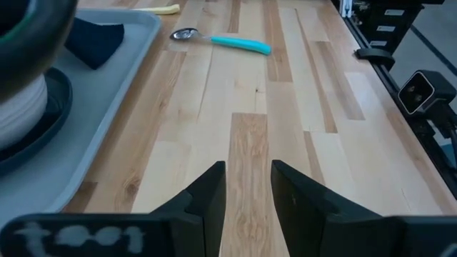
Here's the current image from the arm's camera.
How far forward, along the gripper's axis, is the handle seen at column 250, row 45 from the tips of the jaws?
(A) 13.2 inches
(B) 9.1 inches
(A) 13.2 inches

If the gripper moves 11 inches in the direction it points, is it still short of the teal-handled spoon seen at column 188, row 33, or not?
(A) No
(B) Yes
(B) Yes

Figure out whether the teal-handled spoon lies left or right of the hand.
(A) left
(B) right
(A) left

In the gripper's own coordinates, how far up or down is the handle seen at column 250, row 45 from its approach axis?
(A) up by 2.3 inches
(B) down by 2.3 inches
(A) up by 2.3 inches

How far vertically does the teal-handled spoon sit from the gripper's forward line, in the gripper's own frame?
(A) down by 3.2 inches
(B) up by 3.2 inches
(B) up by 3.2 inches

